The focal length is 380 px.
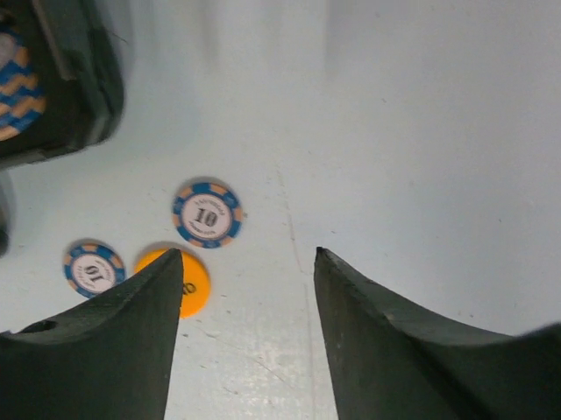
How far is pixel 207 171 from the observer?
205mm

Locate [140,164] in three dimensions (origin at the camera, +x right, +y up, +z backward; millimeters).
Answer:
(-78, 26, -203)

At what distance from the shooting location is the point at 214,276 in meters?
0.23

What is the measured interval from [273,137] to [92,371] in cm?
15.5

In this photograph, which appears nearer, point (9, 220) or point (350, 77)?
point (350, 77)

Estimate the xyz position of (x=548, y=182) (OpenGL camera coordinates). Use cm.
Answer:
(13.7, 1.4, -20.4)

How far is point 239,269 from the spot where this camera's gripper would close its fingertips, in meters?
0.08

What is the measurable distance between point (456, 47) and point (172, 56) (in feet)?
0.44

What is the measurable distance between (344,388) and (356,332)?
0.072 ft

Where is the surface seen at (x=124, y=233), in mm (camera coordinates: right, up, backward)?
(-94, -14, -219)

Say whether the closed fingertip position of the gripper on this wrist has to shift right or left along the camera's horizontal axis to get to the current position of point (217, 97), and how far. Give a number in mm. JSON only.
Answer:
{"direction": "left", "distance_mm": 19}

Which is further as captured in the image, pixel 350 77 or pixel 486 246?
pixel 486 246

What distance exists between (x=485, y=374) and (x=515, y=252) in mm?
199

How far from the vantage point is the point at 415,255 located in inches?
8.70

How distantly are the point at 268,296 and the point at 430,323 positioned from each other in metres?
0.16

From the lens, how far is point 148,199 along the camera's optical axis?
21.1 centimetres

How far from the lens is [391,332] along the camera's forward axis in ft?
0.24

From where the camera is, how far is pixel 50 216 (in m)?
0.22

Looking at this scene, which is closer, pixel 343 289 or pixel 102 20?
pixel 343 289

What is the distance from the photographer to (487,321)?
23.6 cm

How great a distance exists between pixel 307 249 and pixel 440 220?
0.244 feet

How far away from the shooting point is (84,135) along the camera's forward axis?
14.6 centimetres

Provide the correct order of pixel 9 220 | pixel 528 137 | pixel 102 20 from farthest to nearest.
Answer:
pixel 9 220, pixel 528 137, pixel 102 20

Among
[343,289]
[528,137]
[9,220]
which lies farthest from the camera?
[9,220]

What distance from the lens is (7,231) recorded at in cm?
22.0

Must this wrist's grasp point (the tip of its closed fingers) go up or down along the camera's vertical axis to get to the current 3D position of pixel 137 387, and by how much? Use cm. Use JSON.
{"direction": "down", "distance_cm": 2.3}

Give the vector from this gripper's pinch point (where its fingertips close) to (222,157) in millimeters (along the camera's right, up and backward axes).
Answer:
(-19, 46, -53)
